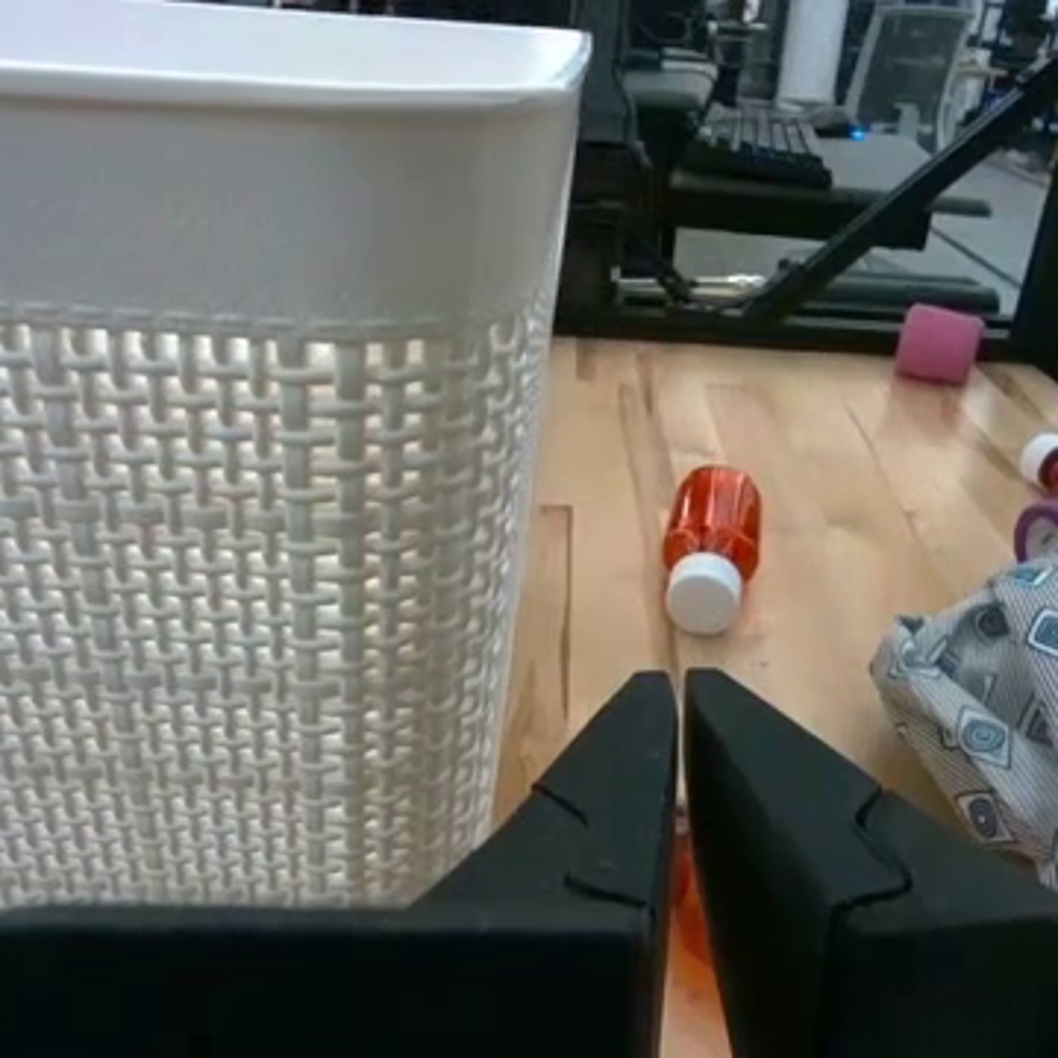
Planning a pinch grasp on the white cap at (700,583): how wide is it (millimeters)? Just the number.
30
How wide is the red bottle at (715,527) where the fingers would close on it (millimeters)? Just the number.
39
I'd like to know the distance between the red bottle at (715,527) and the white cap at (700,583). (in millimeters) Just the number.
41
